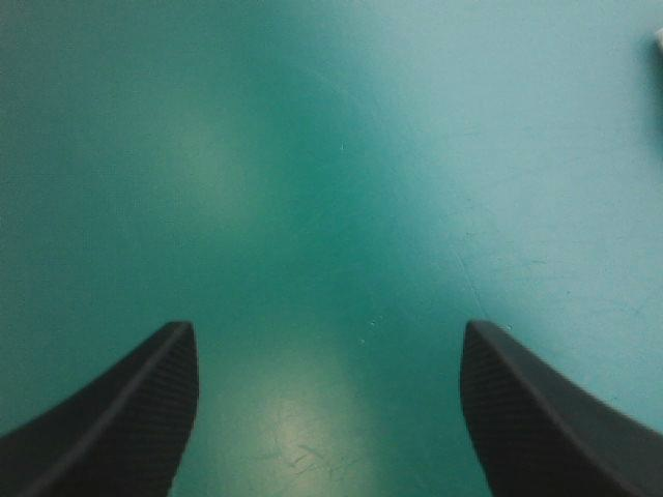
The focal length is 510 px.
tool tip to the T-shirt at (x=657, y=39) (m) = 0.322
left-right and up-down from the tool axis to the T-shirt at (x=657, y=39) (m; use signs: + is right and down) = 0.206, -0.065
